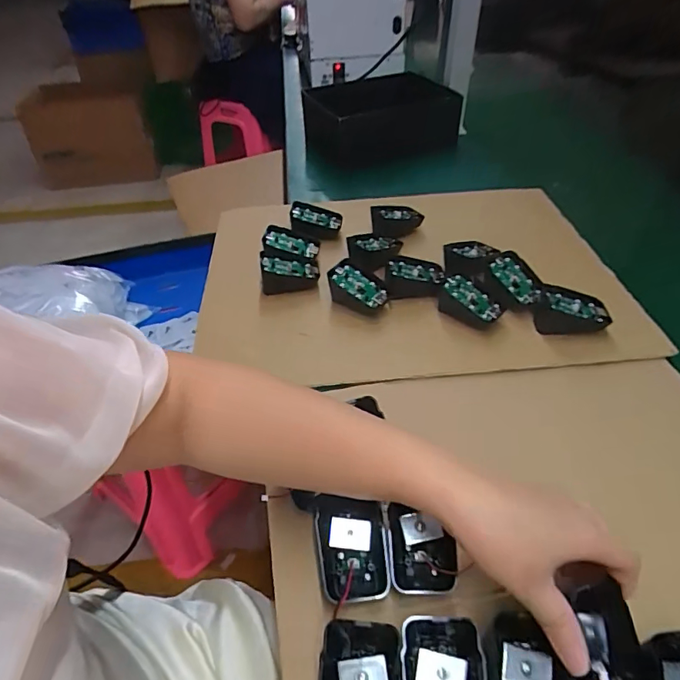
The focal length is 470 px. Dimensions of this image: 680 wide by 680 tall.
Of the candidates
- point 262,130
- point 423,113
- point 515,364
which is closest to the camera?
point 515,364

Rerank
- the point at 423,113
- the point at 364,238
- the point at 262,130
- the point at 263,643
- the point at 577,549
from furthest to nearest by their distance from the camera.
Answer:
1. the point at 262,130
2. the point at 423,113
3. the point at 364,238
4. the point at 263,643
5. the point at 577,549

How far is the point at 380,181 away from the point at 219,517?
860 millimetres

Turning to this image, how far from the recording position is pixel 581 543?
251 mm

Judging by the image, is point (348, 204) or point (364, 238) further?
point (348, 204)

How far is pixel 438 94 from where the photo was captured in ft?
2.791

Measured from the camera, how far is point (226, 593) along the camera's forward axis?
450 mm

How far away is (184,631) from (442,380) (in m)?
0.321

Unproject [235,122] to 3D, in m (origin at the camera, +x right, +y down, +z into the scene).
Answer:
(-0.448, -0.931, 2.030)

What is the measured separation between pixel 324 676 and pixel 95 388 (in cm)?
20.8

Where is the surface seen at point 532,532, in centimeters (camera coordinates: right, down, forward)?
(10.1, 10.1, 24.8)

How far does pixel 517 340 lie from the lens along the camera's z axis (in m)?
0.486

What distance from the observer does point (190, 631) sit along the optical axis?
1.337 feet

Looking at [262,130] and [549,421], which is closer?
[549,421]

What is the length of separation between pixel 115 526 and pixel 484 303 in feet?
3.484

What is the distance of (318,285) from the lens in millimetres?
557

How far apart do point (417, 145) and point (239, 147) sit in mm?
1403

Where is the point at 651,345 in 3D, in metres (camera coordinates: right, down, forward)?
(0.312, 0.005, 0.473)

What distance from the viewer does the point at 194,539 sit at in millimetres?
972

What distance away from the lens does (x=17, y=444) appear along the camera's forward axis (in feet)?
0.671

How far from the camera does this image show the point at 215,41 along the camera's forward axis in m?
1.811

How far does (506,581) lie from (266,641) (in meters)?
0.255

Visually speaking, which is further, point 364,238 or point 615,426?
point 364,238
